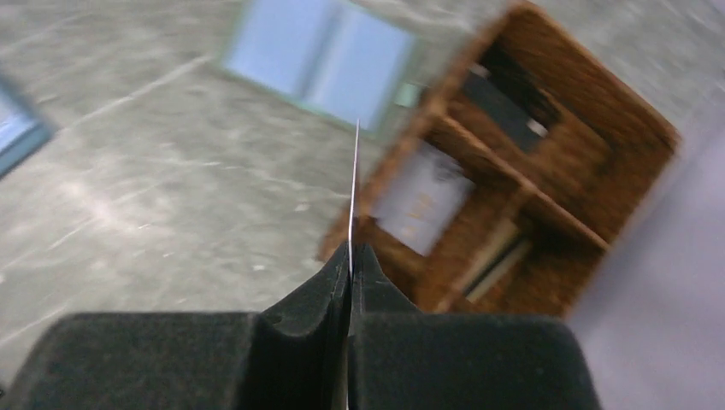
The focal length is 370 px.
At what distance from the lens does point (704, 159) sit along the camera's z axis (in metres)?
0.398

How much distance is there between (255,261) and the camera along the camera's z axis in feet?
1.112

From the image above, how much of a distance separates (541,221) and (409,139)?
0.544 ft

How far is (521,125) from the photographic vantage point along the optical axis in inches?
14.18

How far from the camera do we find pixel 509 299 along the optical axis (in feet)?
1.208

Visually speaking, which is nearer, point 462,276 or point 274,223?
point 462,276

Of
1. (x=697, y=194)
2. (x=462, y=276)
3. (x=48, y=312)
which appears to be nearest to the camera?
(x=462, y=276)

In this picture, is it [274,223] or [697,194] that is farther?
[697,194]

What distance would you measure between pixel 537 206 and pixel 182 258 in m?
0.315

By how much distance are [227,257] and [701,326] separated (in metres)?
0.417

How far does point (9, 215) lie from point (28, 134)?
2.81 inches

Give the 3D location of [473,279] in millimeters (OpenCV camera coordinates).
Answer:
(103, 76, 367)

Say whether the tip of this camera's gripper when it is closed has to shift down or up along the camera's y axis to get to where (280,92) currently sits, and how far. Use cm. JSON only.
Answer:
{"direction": "up", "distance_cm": 11.6}

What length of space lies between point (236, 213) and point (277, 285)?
7.6 centimetres

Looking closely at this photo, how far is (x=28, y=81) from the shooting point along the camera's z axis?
0.993ft

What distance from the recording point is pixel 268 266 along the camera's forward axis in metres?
0.341

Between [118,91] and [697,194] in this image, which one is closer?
[118,91]

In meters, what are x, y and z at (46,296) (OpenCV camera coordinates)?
(-0.279, 0.081, 0.317)

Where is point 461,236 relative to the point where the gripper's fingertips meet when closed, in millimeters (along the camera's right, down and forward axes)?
(88, 11, 181)

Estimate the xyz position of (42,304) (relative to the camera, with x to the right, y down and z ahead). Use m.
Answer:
(-0.283, 0.088, 0.317)

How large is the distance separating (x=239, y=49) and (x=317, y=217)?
160mm

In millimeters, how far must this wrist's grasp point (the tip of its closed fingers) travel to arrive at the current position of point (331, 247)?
186

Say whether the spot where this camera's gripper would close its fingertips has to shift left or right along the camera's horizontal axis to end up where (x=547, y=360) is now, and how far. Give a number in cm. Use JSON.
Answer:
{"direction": "right", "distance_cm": 2.0}

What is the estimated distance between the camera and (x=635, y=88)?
378 mm

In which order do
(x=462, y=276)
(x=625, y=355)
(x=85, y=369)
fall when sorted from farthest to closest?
(x=625, y=355), (x=462, y=276), (x=85, y=369)

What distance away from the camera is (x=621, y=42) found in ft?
1.222

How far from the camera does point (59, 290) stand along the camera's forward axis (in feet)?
1.044
